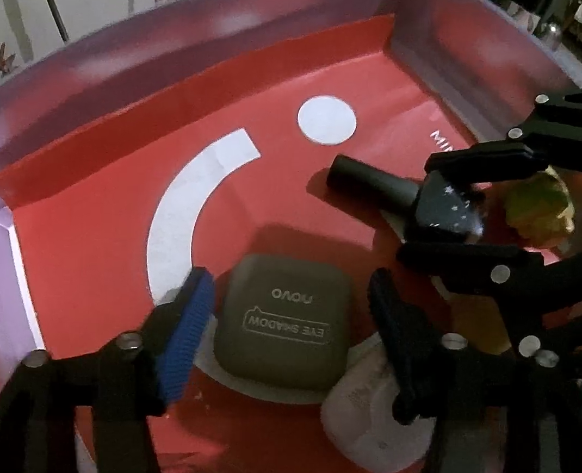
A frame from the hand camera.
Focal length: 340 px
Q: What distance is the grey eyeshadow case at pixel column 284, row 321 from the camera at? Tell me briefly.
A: About 0.116 m from the camera.
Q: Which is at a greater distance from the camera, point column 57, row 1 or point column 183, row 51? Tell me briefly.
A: point column 57, row 1
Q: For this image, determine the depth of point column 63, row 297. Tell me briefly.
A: 0.128 m from the camera.
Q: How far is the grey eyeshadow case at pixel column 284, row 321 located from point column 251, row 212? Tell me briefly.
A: ~0.057 m
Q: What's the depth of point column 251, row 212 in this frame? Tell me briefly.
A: Maybe 0.152 m.
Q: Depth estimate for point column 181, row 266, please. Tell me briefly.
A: Roughly 0.140 m.
